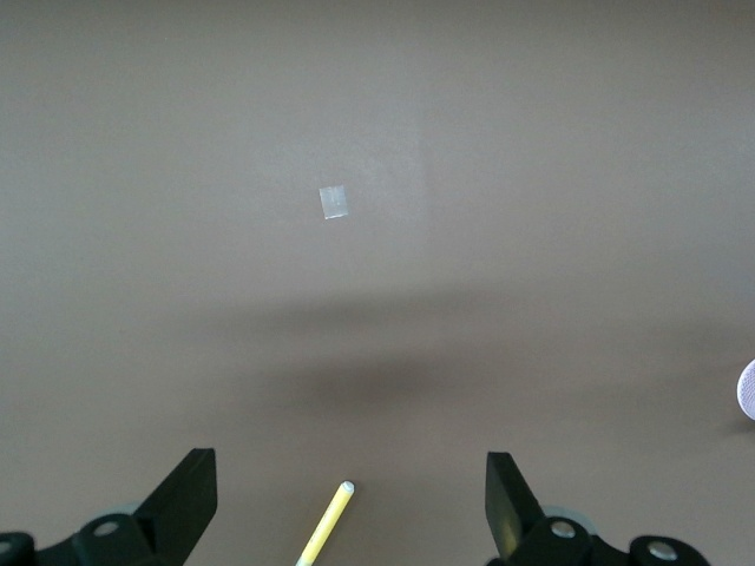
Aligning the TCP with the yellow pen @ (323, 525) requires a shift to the left.
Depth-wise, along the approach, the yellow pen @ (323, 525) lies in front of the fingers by 0.303 m.
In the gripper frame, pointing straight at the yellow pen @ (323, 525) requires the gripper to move down.
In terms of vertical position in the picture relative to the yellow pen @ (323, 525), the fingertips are further up.
